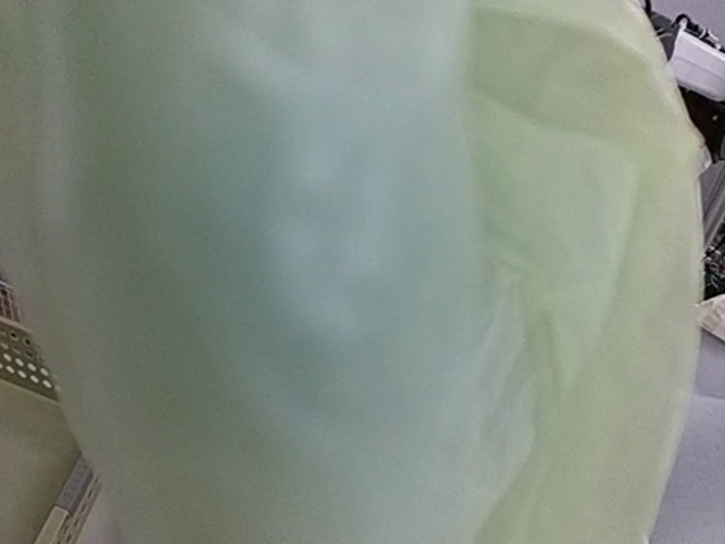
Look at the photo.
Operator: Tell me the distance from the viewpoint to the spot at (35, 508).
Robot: 33.9 centimetres
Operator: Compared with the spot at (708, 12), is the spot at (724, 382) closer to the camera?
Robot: No
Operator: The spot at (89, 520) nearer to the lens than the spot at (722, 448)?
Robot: Yes
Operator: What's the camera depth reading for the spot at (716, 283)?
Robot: 244.3 centimetres
